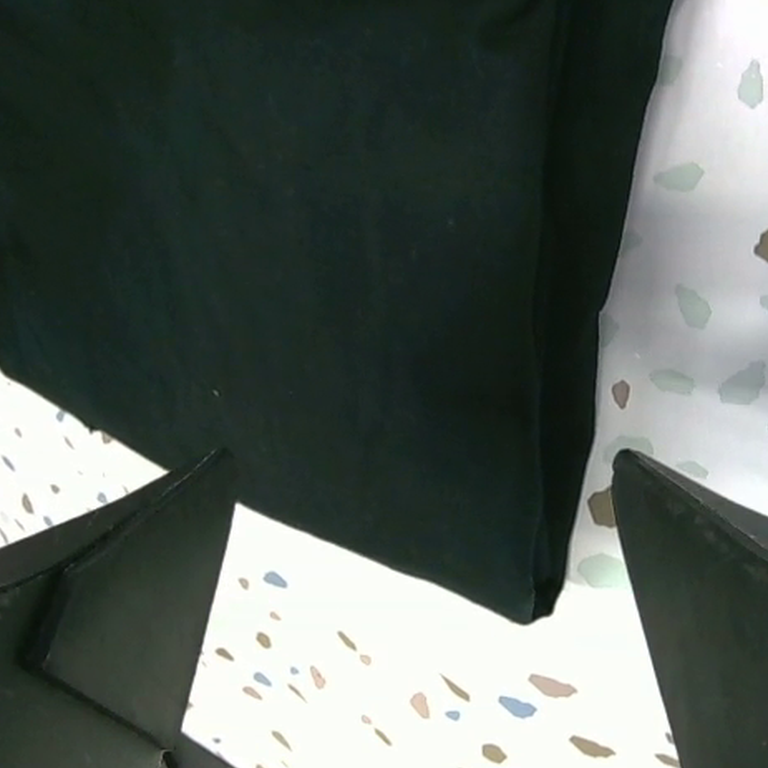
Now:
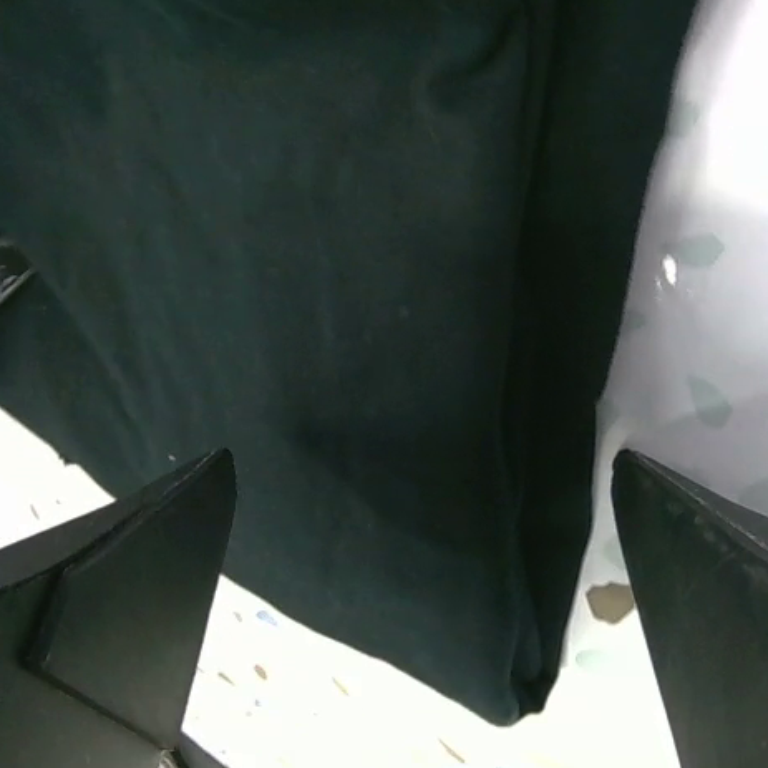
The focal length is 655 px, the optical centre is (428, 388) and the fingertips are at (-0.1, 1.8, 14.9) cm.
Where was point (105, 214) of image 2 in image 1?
[163, 174]
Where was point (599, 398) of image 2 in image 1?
[602, 312]
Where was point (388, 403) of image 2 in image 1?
[431, 312]
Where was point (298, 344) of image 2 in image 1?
[349, 270]
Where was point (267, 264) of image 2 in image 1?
[319, 203]
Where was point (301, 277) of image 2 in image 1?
[355, 210]
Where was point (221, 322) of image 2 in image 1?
[274, 261]
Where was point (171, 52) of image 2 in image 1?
[237, 24]
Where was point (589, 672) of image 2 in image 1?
[590, 580]
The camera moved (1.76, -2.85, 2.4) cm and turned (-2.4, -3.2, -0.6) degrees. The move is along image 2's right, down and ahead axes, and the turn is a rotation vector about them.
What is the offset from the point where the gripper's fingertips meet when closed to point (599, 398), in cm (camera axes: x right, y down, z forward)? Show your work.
In image 1: (602, 312)
Lens distortion: small
Corrected for the turn = (602, 312) rotated by (2.4, 3.2, 0.6) degrees = (644, 285)
Disparity in y = 285 − 398 = -113 px
Pixels from centre = 285 − 388 = -103 px
Depth = (focal length × move down − pixels from centre × move ahead) ÷ disparity = (655 × (-2.85) − (-103) × 2.4) ÷ (-113) = (-1866.75 − (-247.2)) ÷ (-113) = -1619.55 ÷ (-113) = 14.3 cm
Right of the camera = (x − centre x) × depth ÷ focal length = (599 − 428) × 14.3 ÷ 655 = 3.7 cm
Down from the camera = (y − centre y) × depth ÷ focal length = (398 − 388) × 14.3 ÷ 655 = 0.2 cm
Offset = (right, down, depth) − fingertips = (3.7, 0.2, 14.3) − (-0.1, 1.8, 14.9) = (3.8, -1.6, -0.6) cm
Between the fingers? maybe
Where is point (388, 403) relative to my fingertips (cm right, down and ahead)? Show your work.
In image 1: (431, 312)
Lens distortion: small
Corrected for the turn = (431, 312) rotated by (2.4, 3.2, 0.6) degrees = (469, 284)
Disparity in y = 284 − 403 = -119 px
Pixels from centre = 284 − 388 = -104 px
Depth = (focal length × move down − pixels from centre × move ahead) ÷ disparity = (655 × (-2.85) − (-104) × 2.4) ÷ (-119) = (-1866.75 − (-249.6)) ÷ (-119) = -1617.15 ÷ (-119) = 13.6 cm
Right of the camera = (x − centre x) × depth ÷ focal length = (388 − 428) × 13.6 ÷ 655 = -0.8 cm
Down from the camera = (y − centre y) × depth ÷ focal length = (403 − 388) × 13.6 ÷ 655 = 0.3 cm
Offset = (right, down, depth) − fingertips = (-0.8, 0.3, 13.6) − (-0.1, 1.8, 14.9) = (-0.7, -1.5, -1.3) cm
Between the fingers? no
